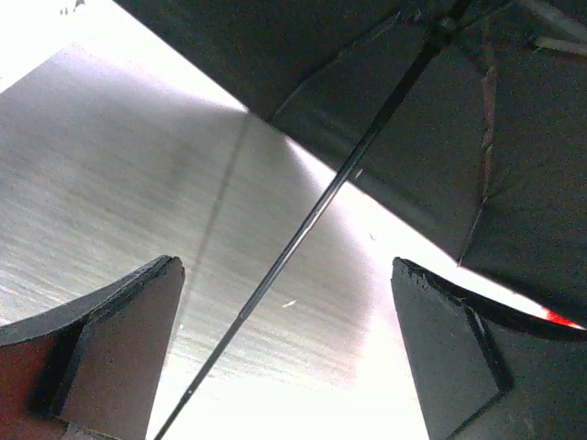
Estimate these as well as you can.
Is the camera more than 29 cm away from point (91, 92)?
Yes.
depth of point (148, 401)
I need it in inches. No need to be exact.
4
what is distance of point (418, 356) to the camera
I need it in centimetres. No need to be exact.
12
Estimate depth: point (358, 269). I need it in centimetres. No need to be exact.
63
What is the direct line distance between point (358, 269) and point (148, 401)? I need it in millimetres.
536
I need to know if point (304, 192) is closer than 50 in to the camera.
Yes.
